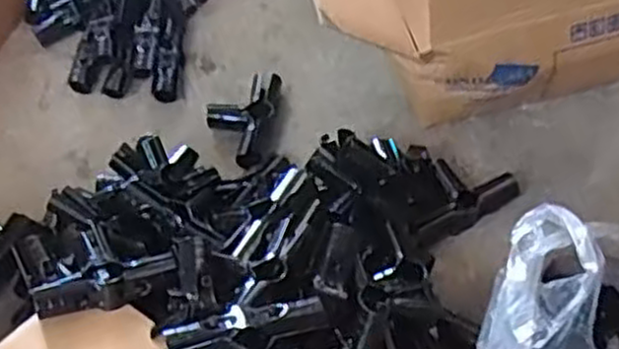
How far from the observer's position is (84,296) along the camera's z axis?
69.2 cm

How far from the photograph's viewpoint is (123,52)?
1046 millimetres

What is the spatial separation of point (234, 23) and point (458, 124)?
1.169ft

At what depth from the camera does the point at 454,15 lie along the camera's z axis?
2.816 feet

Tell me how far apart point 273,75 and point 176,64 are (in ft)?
0.467

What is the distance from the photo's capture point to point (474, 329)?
2.546 feet

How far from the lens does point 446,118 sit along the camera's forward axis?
37.99 inches

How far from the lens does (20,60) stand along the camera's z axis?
111.0 cm

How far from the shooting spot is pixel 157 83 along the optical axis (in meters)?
1.032

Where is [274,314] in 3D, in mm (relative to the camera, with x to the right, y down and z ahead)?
(-29, 114, 625)

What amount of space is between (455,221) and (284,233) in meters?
0.229

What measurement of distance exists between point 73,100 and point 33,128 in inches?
2.57

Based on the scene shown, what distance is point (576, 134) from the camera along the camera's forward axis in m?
0.958

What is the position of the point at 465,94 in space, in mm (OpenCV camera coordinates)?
(186, -95, 935)

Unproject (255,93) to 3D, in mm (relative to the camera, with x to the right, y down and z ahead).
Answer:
(-68, -101, 984)

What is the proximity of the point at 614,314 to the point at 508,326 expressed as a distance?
0.175 meters

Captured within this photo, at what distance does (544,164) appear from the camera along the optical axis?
927 mm

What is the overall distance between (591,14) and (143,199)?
547 mm
